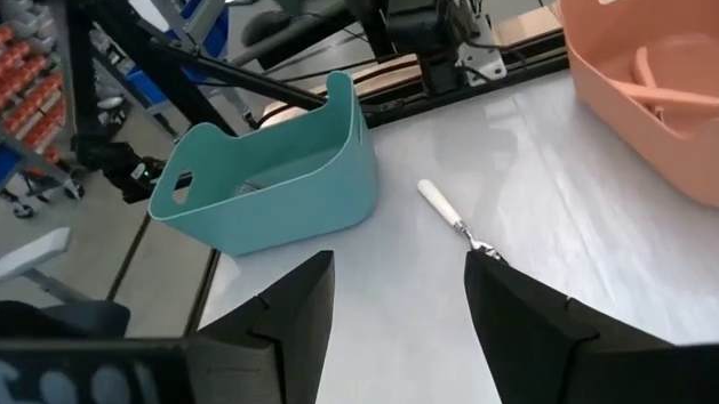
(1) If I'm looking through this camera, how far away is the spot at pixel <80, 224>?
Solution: Around 2.570 meters.
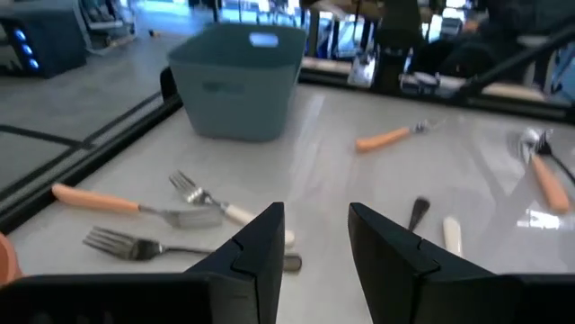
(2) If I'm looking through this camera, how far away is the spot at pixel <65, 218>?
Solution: Around 0.325 meters.
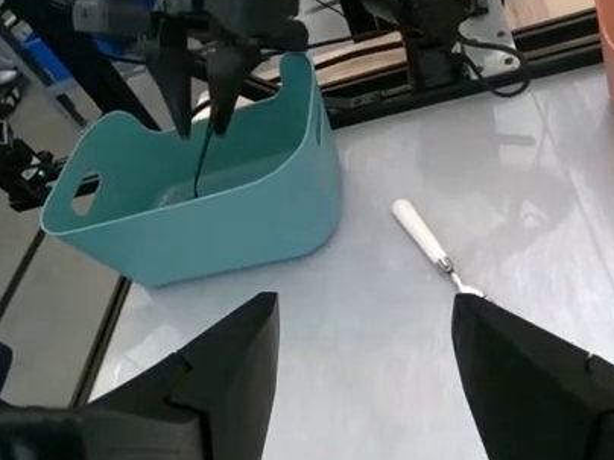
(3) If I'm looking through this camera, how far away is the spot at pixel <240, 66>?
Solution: Around 0.402 meters.
